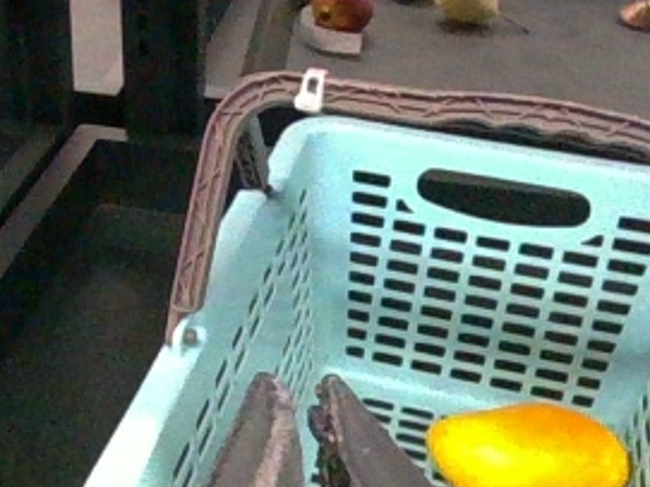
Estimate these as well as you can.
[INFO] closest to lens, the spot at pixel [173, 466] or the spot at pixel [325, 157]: The spot at pixel [173, 466].
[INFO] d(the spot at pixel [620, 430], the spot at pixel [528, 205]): 6.3 inches.
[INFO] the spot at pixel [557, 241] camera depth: 24.8 inches.
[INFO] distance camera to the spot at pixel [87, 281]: 31.0 inches.
